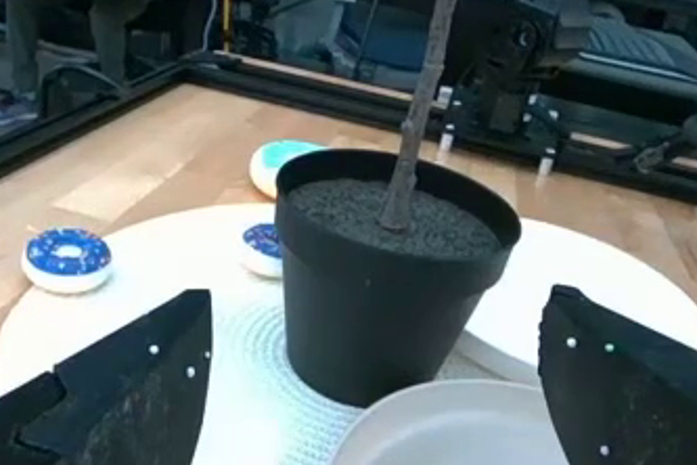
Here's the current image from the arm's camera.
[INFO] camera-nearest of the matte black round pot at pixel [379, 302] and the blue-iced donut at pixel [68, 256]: the matte black round pot
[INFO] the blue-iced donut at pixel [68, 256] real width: 0.05m
